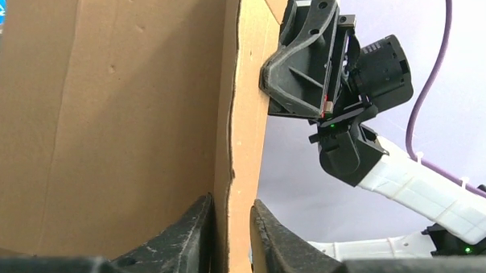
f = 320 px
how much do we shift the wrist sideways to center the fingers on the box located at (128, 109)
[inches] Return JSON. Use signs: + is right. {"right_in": -2.1}
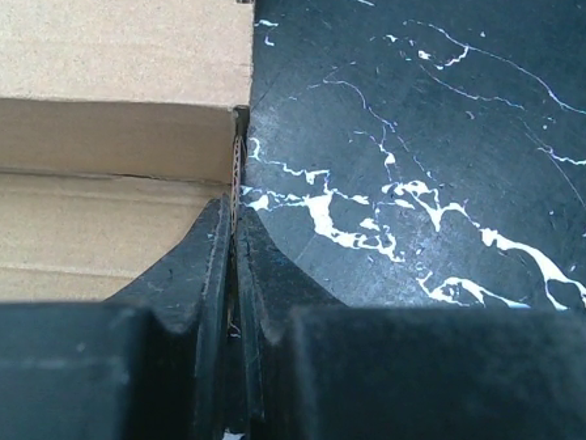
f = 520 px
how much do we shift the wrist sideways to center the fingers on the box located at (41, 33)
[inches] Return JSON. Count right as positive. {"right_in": -2.0}
